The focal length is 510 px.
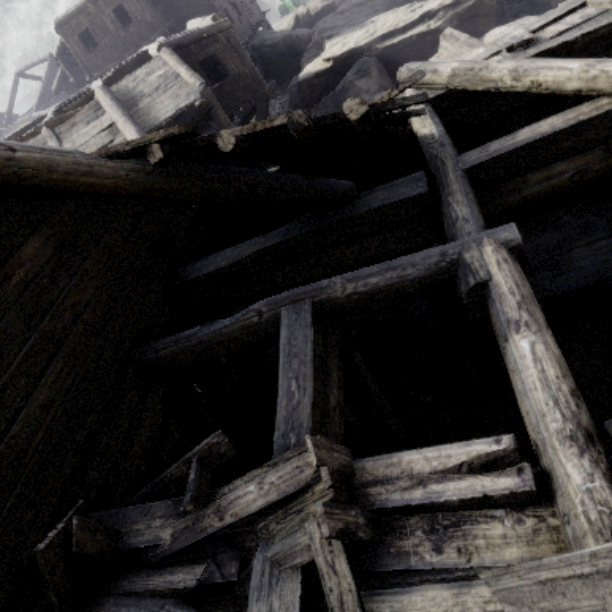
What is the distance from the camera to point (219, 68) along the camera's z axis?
19.8 metres

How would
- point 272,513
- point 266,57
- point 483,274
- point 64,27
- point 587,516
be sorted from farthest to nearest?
point 266,57, point 64,27, point 483,274, point 272,513, point 587,516

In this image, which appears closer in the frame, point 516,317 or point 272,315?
point 516,317

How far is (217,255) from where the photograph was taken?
7646 mm

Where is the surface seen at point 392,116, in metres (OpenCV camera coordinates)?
(1.10, -2.46, 6.31)

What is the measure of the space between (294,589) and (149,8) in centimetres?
2582

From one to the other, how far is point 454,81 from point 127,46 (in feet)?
70.0

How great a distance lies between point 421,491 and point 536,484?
748 mm

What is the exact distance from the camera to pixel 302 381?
16.0 feet

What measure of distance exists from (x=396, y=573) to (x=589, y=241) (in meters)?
6.97

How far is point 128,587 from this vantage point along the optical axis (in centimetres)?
419

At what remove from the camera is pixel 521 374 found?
390 cm

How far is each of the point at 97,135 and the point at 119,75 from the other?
4474mm

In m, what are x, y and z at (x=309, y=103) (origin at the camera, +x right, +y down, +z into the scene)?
(0.10, -8.62, 20.47)

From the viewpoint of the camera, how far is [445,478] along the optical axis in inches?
144

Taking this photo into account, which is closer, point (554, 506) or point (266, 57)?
point (554, 506)

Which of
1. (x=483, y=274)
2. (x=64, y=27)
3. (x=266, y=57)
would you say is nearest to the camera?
(x=483, y=274)

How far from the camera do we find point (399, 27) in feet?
61.2

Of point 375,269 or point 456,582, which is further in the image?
point 375,269

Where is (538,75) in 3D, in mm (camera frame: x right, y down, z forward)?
(2950, -2979, 6359)

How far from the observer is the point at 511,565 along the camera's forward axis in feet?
10.8

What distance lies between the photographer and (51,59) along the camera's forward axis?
3529cm

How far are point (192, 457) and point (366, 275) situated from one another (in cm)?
251
